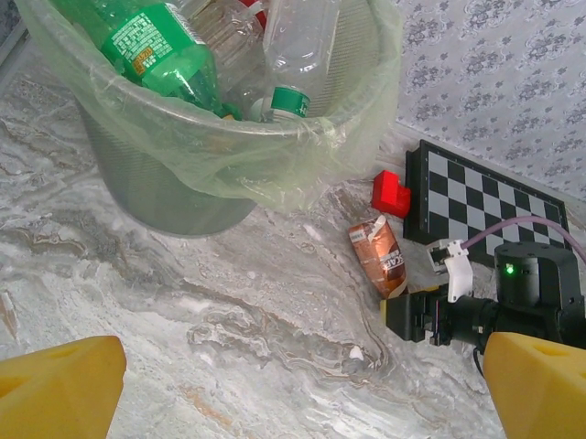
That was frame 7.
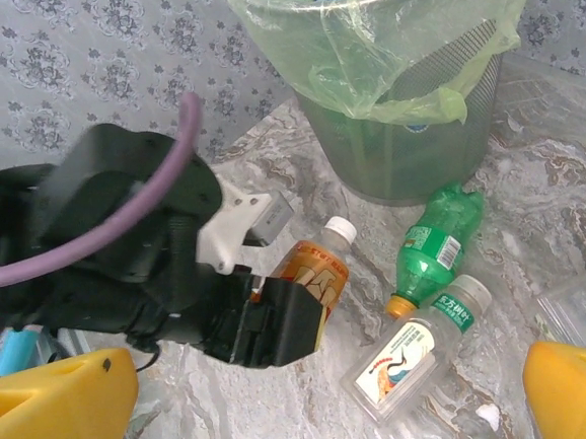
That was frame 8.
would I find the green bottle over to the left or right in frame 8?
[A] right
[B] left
A
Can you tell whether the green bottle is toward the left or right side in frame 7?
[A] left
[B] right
A
